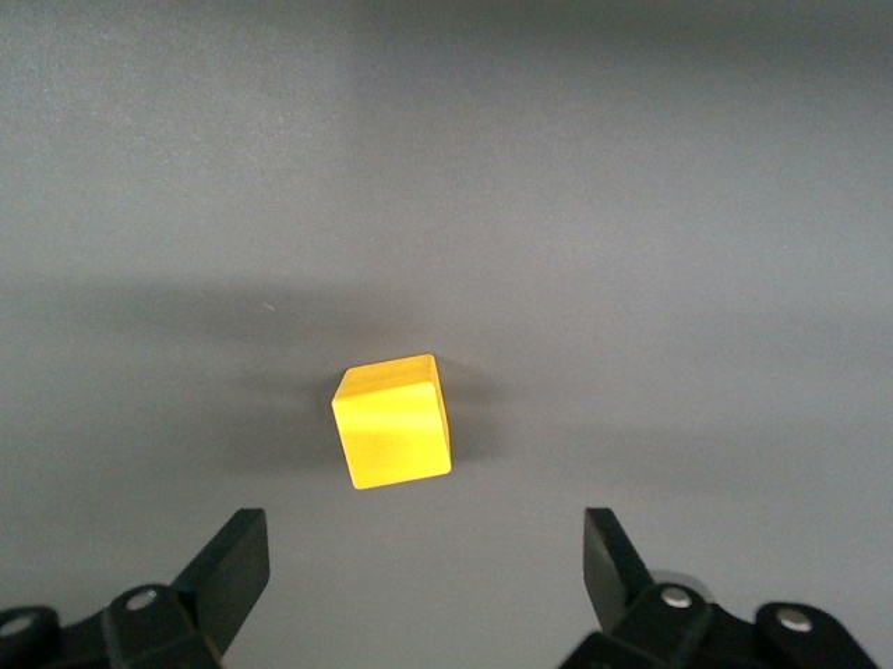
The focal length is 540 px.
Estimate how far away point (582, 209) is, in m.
0.29
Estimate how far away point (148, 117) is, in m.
0.27
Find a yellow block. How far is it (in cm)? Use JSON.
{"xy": [388, 410], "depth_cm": 25.8}
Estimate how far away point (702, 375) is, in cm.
31.5
